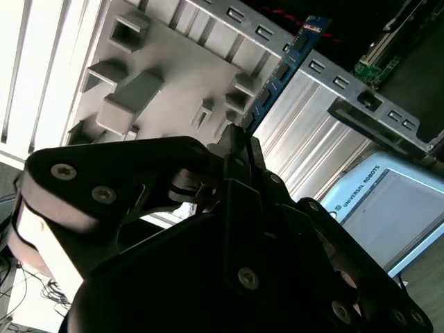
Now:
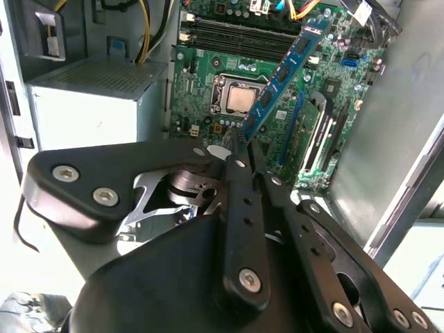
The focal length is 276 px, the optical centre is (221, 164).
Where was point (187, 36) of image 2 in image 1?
out of view
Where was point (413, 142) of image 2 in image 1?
out of view
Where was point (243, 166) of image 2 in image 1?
moved
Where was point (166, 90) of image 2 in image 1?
out of view
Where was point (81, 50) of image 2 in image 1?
out of view
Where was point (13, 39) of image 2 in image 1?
out of view
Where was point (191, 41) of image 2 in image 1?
out of view
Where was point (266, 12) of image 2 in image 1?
out of view
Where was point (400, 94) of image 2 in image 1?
out of view
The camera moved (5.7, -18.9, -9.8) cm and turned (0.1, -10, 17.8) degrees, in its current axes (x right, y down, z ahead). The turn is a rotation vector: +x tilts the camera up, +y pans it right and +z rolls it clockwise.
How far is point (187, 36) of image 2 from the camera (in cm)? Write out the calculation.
In image 1: out of view, so can't triangulate
Depth by eye ≈ 30.2 cm
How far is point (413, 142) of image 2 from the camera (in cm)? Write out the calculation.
In image 1: out of view, so can't triangulate
Depth by eye ≈ 26.5 cm
